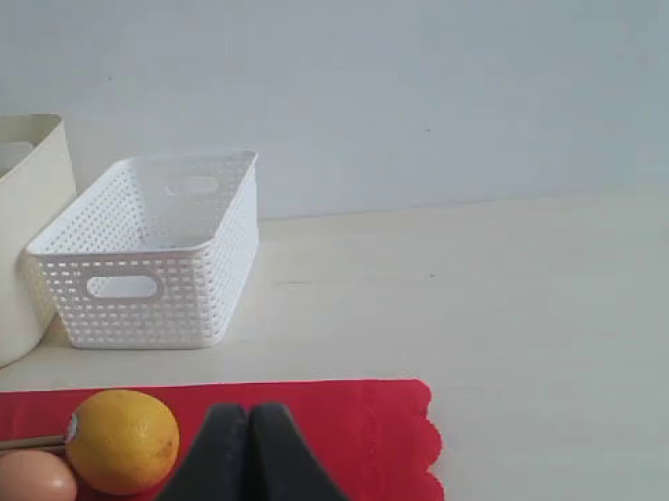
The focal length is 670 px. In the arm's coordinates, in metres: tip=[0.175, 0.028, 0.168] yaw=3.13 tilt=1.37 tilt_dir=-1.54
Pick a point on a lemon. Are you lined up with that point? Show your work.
Lemon: at (124, 440)
Going straight down, the gripper lands: below the image
Error right in the image ≈ -0.089 m
Error up in the image ≈ 0.170 m
Image right, in the arm's axes = (cos(yaw), sin(yaw)) = (cos(3.13), sin(3.13)) = (-1.000, 0.012)
Image up, in the arm's axes = (-sin(yaw), cos(yaw)) = (-0.012, -1.000)
Move = error right × image right + error up × image up = -0.089 × (-1.000, 0.012) + 0.170 × (-0.012, -1.000) = (0.087, -0.171) m
New position = tip + move = (0.175, 0.028) + (0.087, -0.171) = (0.262, -0.143) m
Length of the move = √(0.087² + (-0.171)²) = 0.192 m
Lined up (within 0.02 m)? 0.192 ≥ 0.02, so no
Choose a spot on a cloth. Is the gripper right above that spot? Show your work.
Cloth: at (381, 436)
Going straight down, the gripper lands: below the image
Error right in the image ≈ 0.050 m
Error up in the image ≈ 0.196 m
Image right, in the arm's axes = (cos(yaw), sin(yaw)) = (cos(3.13), sin(3.13)) = (-1.000, 0.012)
Image up, in the arm's axes = (-sin(yaw), cos(yaw)) = (-0.012, -1.000)
Move = error right × image right + error up × image up = 0.050 × (-1.000, 0.012) + 0.196 × (-0.012, -1.000) = (-0.052, -0.195) m
New position = tip + move = (0.175, 0.028) + (-0.052, -0.195) = (0.123, -0.167) m
Length of the move = √((-0.052)² + (-0.195)²) = 0.202 m
Lined up (within 0.02 m)? 0.202 ≥ 0.02, so no
